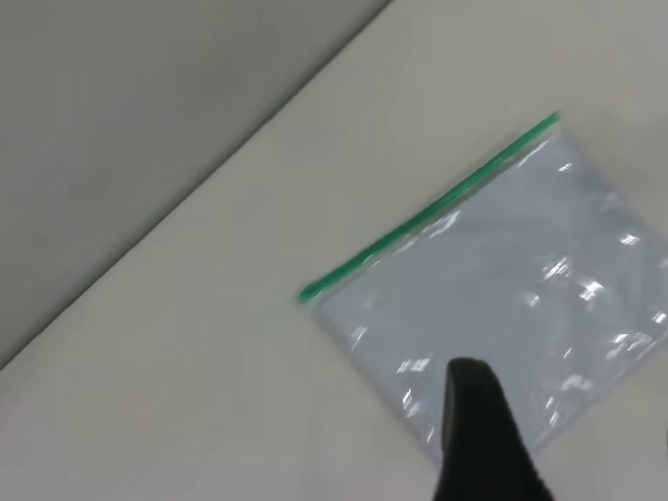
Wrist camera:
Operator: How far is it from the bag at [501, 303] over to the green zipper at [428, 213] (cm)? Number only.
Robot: 11.0
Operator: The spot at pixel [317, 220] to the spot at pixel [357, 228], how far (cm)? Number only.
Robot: 3.9
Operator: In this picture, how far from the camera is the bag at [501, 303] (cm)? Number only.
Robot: 60.2
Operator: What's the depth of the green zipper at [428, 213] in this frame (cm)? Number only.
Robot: 59.2
